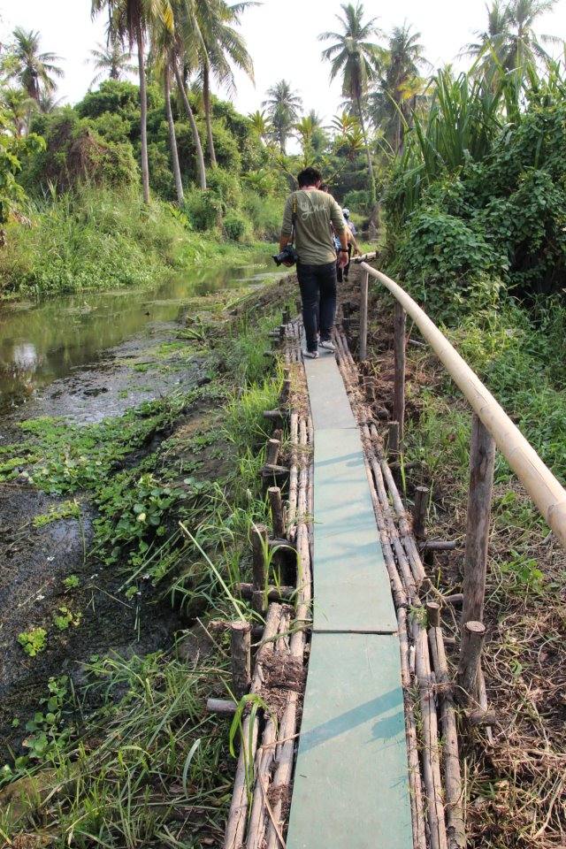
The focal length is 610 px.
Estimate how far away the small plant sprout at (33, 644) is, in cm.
343.0
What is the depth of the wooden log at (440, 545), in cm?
297.3
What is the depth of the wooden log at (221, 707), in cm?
206.4
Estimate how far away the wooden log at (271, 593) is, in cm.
261.5
